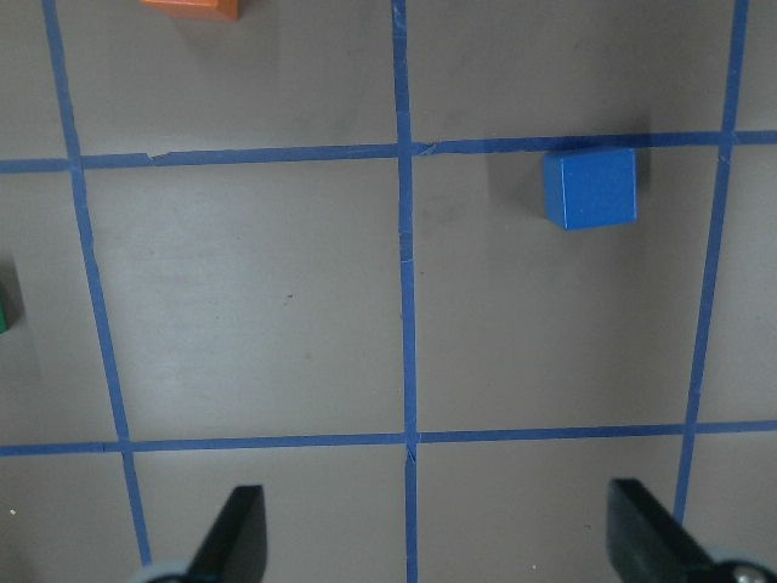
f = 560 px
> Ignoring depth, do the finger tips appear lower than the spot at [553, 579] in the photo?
No.
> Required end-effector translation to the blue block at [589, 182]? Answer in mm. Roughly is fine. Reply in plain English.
Looks like 119 mm right, 110 mm up and 223 mm forward.
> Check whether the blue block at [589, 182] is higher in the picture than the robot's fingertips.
Yes.
